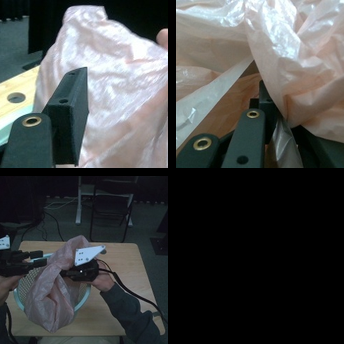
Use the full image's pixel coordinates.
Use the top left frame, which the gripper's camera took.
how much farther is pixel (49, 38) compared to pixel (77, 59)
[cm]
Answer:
153.4 cm
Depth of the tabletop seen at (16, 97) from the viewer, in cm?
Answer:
65.1 cm
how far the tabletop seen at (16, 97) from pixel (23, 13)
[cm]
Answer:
237.0 cm
